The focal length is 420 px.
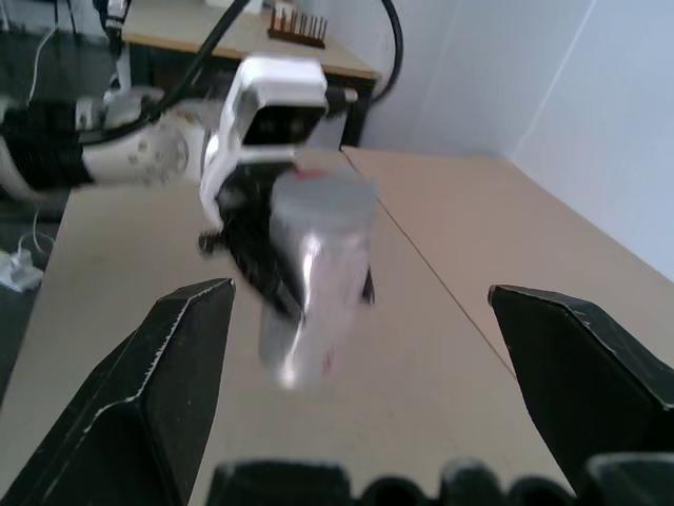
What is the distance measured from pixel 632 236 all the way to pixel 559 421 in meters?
0.776

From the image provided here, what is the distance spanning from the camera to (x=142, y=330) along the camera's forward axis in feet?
0.227

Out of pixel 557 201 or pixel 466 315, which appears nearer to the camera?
pixel 466 315

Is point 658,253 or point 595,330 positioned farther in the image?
point 658,253

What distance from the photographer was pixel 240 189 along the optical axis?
23.2 centimetres

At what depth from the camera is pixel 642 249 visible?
0.682 meters

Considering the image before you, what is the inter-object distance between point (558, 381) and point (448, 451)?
269mm

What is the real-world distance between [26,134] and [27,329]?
14.5cm

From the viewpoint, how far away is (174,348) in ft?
0.218

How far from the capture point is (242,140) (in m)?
0.222

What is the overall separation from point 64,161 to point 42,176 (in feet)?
0.073

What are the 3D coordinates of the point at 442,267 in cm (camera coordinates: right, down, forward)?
(13.6, 1.8, 51.5)

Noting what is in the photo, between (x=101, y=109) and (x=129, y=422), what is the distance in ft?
1.021

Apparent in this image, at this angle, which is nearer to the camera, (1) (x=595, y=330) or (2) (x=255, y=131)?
(1) (x=595, y=330)

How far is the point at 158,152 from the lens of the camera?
0.302 m

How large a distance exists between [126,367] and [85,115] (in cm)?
29.9

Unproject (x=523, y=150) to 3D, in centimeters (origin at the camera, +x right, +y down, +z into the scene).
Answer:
(40.7, -21.7, 88.1)

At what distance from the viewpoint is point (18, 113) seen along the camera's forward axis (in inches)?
11.31

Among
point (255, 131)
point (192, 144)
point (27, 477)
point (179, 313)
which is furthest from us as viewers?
point (192, 144)

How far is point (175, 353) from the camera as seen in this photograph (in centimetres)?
6.7

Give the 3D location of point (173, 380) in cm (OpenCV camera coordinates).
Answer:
(-2.5, 2.0, 6.5)

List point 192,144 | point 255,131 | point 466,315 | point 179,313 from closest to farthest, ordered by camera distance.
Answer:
point 179,313, point 255,131, point 192,144, point 466,315

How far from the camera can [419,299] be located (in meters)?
0.452
